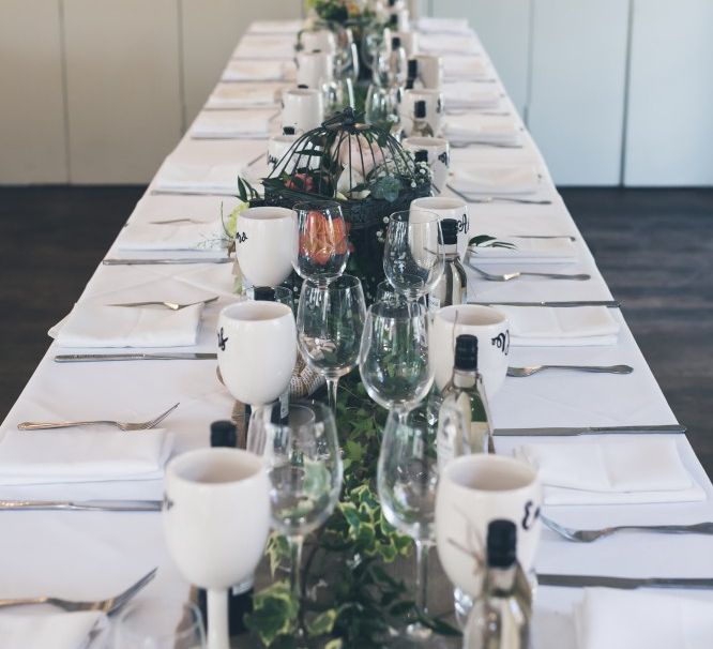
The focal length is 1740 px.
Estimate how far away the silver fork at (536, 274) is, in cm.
271.0
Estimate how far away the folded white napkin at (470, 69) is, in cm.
494.2
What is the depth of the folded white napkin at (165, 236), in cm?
292.4
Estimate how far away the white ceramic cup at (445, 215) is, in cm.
233.9
